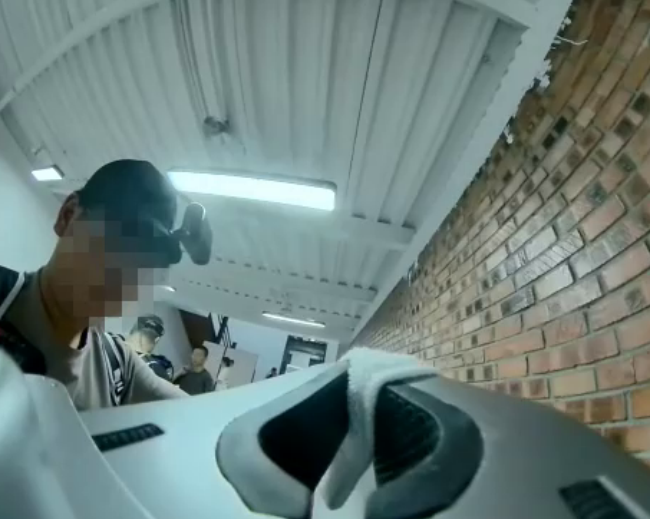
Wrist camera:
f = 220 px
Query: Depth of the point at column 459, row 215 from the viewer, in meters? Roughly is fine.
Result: 0.90 meters, roughly.
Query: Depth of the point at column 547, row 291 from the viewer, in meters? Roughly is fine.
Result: 0.37 meters, roughly.
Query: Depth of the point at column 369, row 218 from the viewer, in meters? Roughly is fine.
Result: 1.80 meters, roughly.
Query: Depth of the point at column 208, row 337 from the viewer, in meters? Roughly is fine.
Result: 5.03 meters, roughly.
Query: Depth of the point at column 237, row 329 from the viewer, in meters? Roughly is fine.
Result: 4.90 meters, roughly.
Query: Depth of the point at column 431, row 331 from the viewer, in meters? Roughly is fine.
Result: 0.98 meters, roughly.
